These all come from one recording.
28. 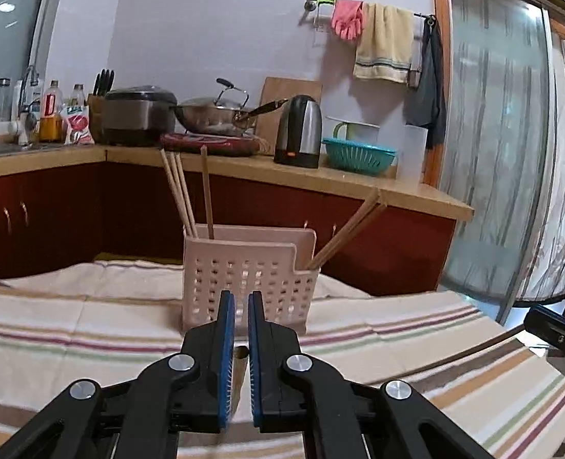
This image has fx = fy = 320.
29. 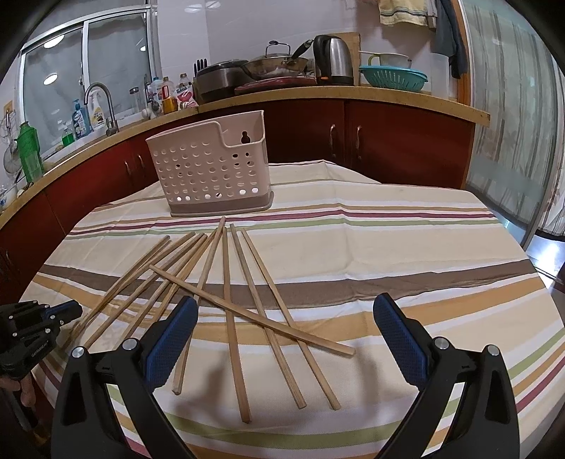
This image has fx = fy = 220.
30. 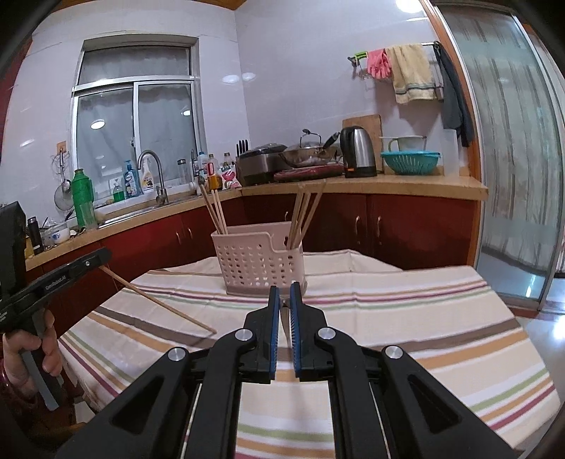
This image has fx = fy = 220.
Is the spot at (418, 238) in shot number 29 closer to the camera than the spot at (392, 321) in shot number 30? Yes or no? yes
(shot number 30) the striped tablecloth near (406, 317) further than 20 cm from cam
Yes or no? yes
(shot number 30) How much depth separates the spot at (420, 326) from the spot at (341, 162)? 85.8 cm
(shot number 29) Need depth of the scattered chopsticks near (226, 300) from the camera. 19.7 cm
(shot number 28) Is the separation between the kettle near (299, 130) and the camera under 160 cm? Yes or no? yes
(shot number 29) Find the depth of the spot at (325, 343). 15.3 cm
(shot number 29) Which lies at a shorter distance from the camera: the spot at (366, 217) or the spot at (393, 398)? the spot at (393, 398)
